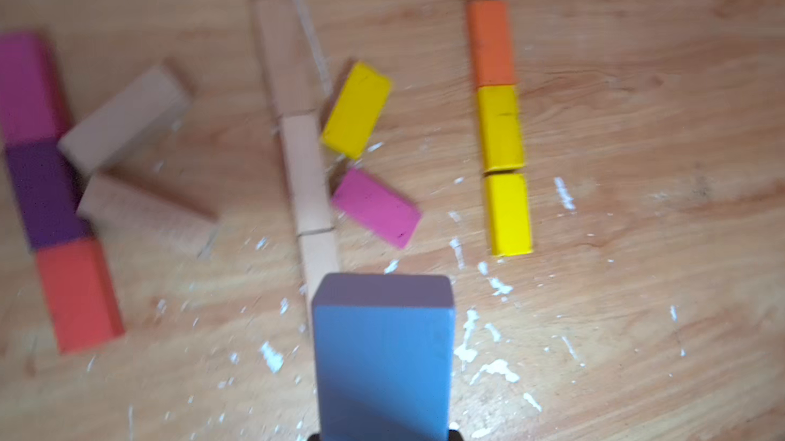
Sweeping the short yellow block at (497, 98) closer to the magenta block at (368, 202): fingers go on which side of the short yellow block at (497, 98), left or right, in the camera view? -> right
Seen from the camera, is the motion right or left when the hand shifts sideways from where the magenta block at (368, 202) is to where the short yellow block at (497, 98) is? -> right
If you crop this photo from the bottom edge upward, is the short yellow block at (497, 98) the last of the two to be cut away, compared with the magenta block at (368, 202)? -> yes
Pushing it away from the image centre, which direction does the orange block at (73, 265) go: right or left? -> left
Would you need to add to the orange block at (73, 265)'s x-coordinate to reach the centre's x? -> yes
